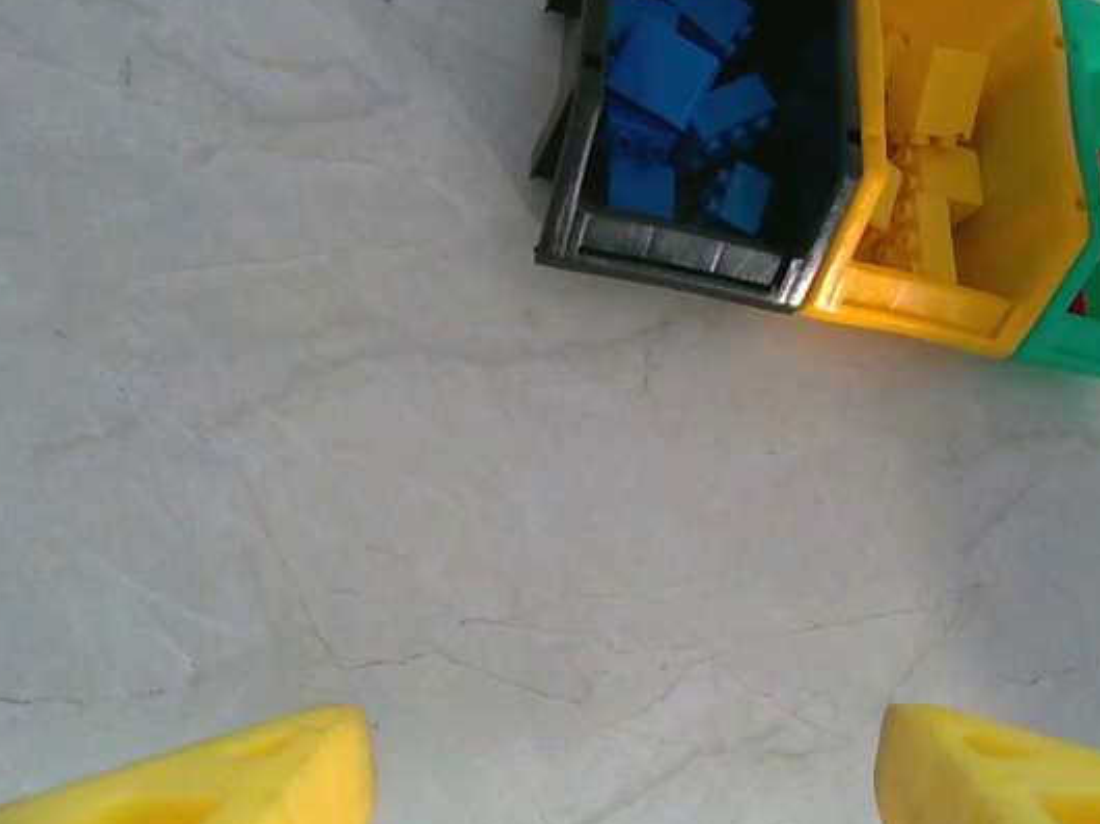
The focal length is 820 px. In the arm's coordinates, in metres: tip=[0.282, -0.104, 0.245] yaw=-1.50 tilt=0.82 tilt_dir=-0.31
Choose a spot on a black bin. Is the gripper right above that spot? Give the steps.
Black bin: pixel (673, 256)
Going straight down, the gripper lands at: (390, 703)
Error right in the picture ≈ 0.097 m
Error up in the picture ≈ 0.177 m
Picture right, in the arm's axes = (cos(yaw), sin(yaw)) = (cos(-1.50), sin(-1.50)) = (0.071, -0.997)
Picture up, in the arm's axes = (-sin(yaw), cos(yaw)) = (0.997, 0.071)
Move = error right · picture right + error up · picture up = 0.097 · (0.071, -0.997) + 0.177 · (0.997, 0.071) = (0.183, -0.084) m
Goal = tip + move = (0.282, -0.104) + (0.183, -0.084) = (0.465, -0.188) m
Length of the move = √(0.183² + (-0.084)²) = 0.201 m
Lined up (within 0.02 m)? 0.201 ≥ 0.02, so no
